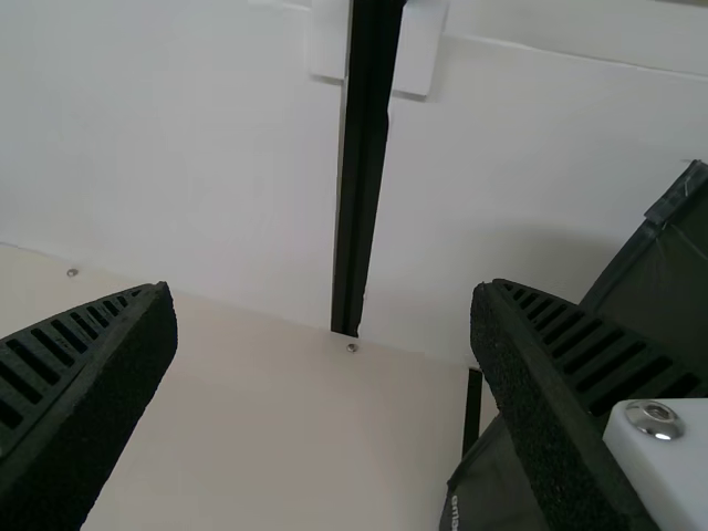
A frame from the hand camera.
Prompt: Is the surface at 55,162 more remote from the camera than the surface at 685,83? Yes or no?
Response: yes

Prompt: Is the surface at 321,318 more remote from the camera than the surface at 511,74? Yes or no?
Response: yes

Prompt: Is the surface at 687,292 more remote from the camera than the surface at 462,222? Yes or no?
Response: no

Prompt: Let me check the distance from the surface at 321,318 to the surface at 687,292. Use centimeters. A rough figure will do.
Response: From the surface at 321,318 to the surface at 687,292 it is 46 cm.

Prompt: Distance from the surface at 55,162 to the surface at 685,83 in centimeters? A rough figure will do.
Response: The surface at 685,83 and the surface at 55,162 are 64 cm apart.

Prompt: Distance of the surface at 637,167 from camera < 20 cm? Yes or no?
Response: no

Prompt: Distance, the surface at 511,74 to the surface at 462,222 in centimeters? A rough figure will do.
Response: In the real scene, the surface at 511,74 and the surface at 462,222 are separated by 15 cm, point to point.

